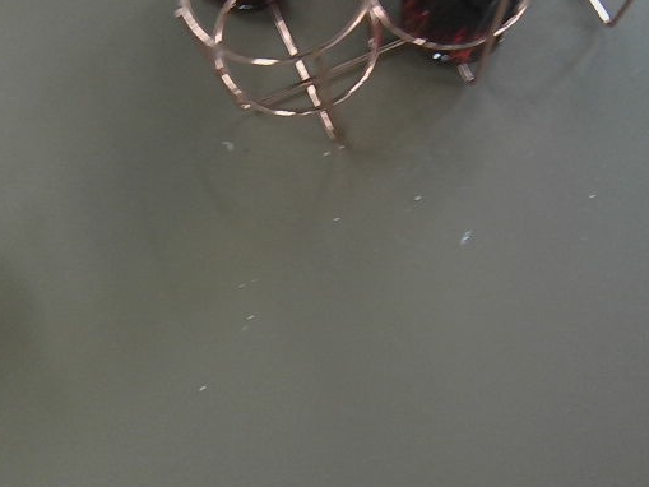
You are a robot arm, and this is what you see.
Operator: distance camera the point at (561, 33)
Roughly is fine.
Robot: It's about 36 cm away.
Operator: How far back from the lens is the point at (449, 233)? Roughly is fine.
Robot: 34 cm, roughly.
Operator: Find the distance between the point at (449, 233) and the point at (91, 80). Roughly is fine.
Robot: The distance is about 25 cm.
